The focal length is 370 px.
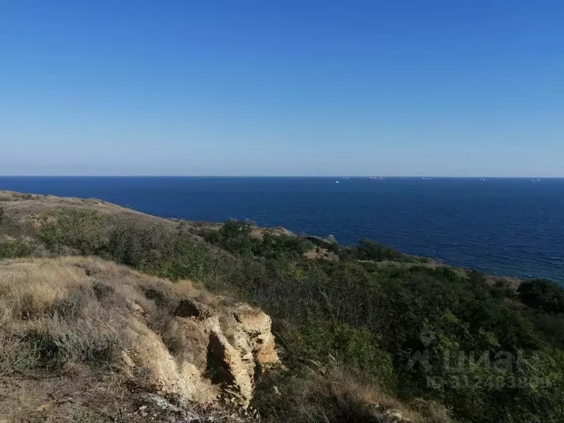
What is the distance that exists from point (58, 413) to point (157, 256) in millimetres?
12538

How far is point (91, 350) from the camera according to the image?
6733 mm

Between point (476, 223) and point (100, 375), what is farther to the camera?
point (476, 223)

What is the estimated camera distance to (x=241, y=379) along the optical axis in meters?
9.21

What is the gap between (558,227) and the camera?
2804 inches

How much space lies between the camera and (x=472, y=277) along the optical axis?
3314 cm

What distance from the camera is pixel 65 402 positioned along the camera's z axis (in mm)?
5506

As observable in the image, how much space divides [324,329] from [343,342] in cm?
72

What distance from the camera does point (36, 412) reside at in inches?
200

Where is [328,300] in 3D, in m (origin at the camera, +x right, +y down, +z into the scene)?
(2.04, 3.91, 16.20)

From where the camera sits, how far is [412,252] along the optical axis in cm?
5417

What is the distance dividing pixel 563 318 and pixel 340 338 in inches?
918

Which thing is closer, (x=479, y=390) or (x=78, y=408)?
(x=78, y=408)

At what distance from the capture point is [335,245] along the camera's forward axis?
4956 cm

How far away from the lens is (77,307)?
313 inches

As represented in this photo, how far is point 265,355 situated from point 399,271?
72.9 ft

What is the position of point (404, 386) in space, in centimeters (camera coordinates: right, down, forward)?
(335, 476, 1000)

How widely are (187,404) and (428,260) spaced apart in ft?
147

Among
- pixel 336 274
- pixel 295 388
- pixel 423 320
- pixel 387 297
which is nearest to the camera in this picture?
pixel 295 388

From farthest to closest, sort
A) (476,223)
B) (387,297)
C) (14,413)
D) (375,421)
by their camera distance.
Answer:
(476,223), (387,297), (375,421), (14,413)

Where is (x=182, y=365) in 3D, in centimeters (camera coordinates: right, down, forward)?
(-220, 342, 822)

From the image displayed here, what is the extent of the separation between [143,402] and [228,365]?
3.32 meters

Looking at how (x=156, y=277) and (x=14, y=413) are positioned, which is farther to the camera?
(x=156, y=277)
